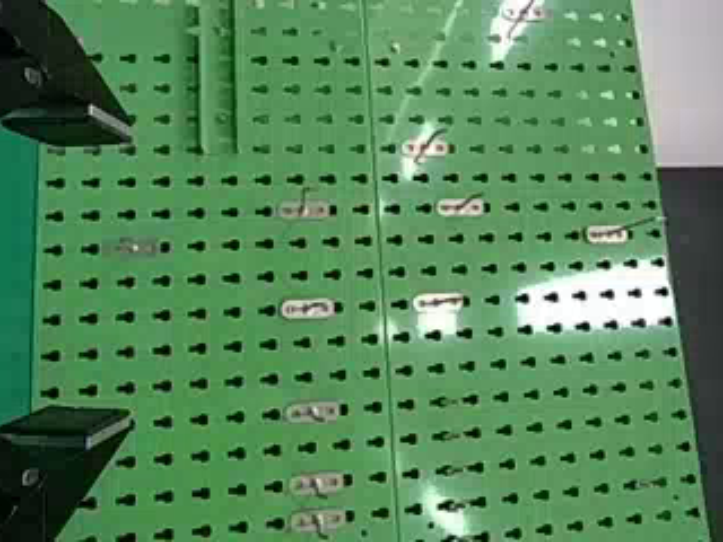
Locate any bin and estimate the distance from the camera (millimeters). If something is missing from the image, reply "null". null
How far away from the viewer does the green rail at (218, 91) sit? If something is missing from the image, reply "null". Roughly 749 mm
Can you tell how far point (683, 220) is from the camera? Roughly 1586 mm
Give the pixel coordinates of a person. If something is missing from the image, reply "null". null
